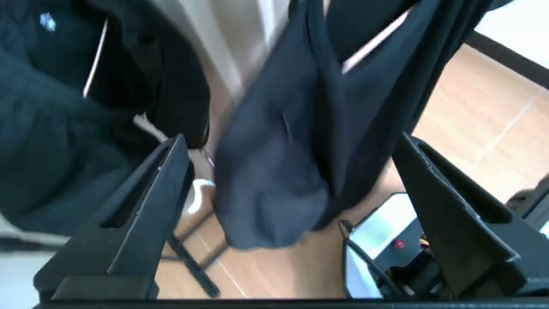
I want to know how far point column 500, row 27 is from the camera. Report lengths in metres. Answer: Looks like 1.361 m.
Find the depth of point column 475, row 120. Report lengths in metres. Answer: I'd say 1.351 m.
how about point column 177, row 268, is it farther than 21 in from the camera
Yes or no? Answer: yes
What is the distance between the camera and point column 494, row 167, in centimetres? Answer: Approximately 124.9 cm.
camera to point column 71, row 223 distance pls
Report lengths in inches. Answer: Maybe 13.3 in.
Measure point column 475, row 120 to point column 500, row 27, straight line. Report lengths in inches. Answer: It's about 18.9 in.
